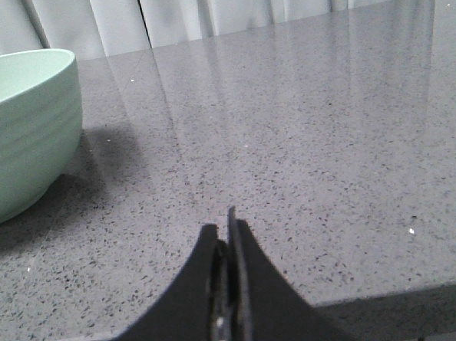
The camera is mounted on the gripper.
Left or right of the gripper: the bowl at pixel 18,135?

left

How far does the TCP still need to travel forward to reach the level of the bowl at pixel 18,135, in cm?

12.3

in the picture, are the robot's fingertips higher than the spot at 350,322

yes

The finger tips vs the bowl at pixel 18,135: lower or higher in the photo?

lower

